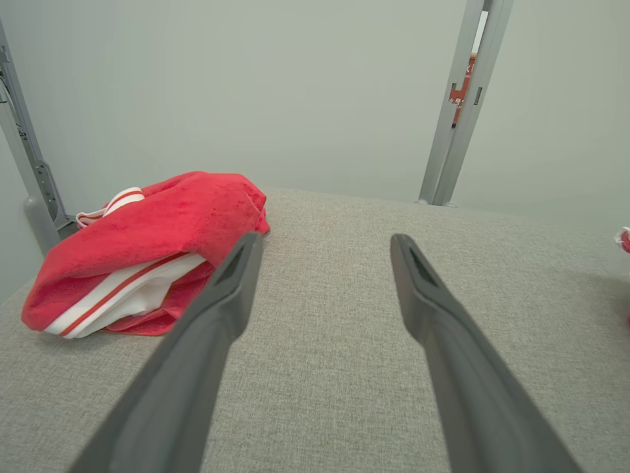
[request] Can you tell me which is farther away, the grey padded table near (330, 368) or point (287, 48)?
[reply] Point (287, 48).
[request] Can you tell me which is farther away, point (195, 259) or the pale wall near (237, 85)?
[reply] The pale wall near (237, 85).
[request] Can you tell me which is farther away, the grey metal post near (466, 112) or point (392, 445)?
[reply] The grey metal post near (466, 112).
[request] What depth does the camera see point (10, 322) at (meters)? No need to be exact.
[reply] 0.25 m.
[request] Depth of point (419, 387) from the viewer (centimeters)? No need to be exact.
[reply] 21 cm.
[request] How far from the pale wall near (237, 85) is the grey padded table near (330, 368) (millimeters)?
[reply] 632 mm.
